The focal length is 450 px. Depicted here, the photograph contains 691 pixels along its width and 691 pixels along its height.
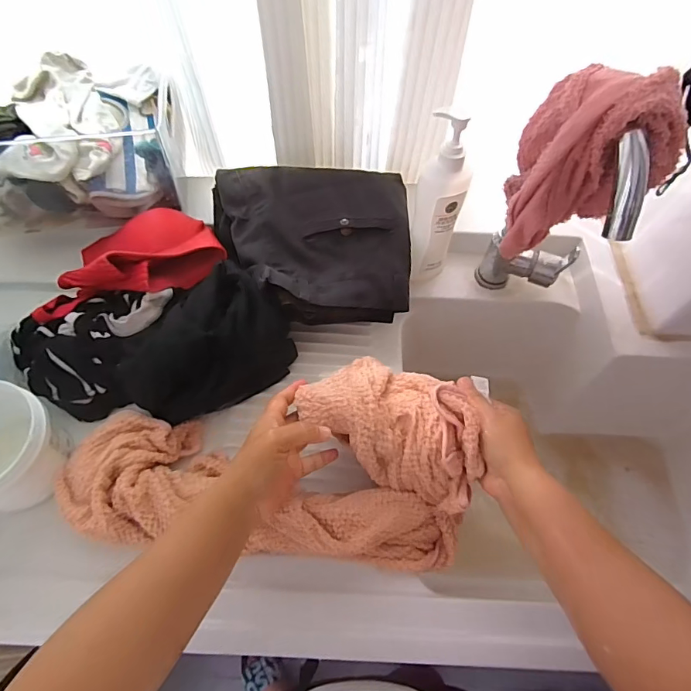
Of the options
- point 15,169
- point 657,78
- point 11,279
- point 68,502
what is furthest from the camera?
point 11,279

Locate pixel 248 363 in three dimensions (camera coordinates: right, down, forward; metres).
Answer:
(-0.115, 0.022, 0.524)

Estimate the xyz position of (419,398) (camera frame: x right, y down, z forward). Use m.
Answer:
(0.077, 0.055, 0.463)

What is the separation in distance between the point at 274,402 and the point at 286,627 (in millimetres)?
251

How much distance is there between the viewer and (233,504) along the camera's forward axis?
0.366 metres

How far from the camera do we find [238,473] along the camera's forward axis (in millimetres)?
369

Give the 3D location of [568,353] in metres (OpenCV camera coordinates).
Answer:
(0.335, 0.013, 0.674)

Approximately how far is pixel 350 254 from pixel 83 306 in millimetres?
353

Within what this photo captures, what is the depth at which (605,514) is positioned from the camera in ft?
2.246

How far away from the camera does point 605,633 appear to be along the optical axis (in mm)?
338

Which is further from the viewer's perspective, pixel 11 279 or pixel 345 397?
pixel 11 279

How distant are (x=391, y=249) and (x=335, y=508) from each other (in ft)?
1.095

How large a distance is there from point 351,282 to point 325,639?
1.377 ft

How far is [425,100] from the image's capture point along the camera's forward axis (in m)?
0.583

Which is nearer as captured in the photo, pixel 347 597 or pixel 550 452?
pixel 347 597

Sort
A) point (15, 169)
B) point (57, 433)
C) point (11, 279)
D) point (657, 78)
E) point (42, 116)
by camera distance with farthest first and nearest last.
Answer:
point (11, 279), point (42, 116), point (15, 169), point (57, 433), point (657, 78)

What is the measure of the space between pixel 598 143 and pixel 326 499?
0.407 m

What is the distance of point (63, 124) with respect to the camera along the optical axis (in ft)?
2.040

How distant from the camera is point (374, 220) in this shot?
1.963 ft

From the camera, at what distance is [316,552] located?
0.431 metres

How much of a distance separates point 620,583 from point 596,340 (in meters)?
0.346

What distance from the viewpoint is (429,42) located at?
520 mm

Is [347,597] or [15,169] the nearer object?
[347,597]
